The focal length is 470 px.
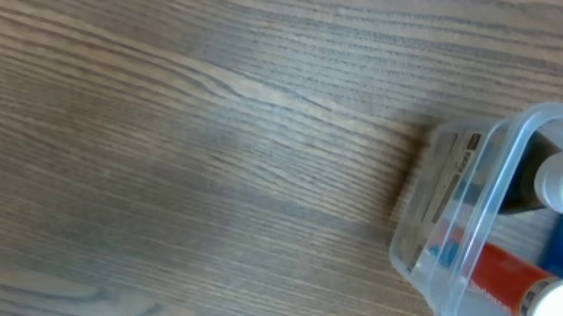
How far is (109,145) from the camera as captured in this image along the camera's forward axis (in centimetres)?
29.1

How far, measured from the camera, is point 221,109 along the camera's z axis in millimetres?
302

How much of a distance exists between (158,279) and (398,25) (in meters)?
0.230

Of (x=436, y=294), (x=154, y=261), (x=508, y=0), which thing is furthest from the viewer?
(x=508, y=0)

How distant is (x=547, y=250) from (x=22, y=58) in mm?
382

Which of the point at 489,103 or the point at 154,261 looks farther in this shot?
the point at 489,103

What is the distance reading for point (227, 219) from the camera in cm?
31.1

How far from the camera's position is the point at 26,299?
0.292 metres

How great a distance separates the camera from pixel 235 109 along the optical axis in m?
0.304

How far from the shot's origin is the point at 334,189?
322mm

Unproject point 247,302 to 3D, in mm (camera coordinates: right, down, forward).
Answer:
(-24, 100, 320)

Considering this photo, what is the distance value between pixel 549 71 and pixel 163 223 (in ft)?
0.936

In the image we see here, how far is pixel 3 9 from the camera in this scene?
0.891 ft

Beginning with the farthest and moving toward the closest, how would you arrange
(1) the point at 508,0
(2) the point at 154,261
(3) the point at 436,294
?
(1) the point at 508,0 > (2) the point at 154,261 > (3) the point at 436,294

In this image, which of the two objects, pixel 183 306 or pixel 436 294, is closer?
pixel 436 294

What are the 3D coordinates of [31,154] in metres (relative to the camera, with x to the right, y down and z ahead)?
(-0.156, -0.002, 0.283)

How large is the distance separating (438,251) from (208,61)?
0.175 metres

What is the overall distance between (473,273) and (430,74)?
13.8 cm

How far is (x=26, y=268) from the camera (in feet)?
0.953

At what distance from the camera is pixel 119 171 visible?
295mm

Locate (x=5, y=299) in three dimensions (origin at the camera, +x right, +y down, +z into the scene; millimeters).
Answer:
(-179, 92, 290)

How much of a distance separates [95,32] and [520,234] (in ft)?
1.061

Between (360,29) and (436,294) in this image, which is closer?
(436,294)
